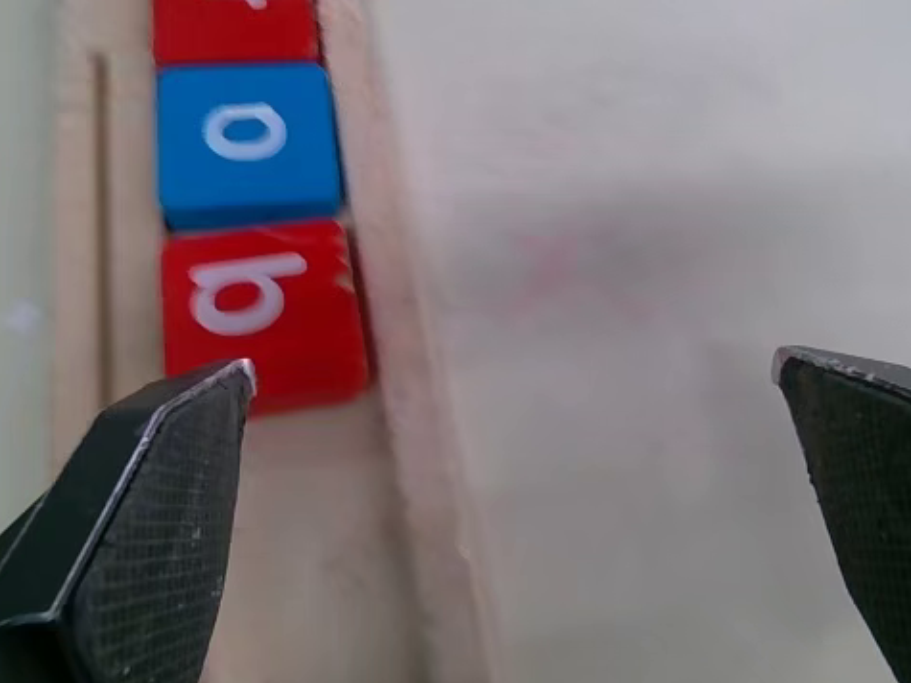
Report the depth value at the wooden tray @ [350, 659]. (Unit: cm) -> About 10.4 cm.
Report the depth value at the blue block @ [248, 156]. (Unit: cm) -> About 13.3 cm.
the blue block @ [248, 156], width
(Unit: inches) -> About 1.2 in.
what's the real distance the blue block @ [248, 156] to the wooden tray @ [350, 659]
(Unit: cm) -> About 8.4 cm.
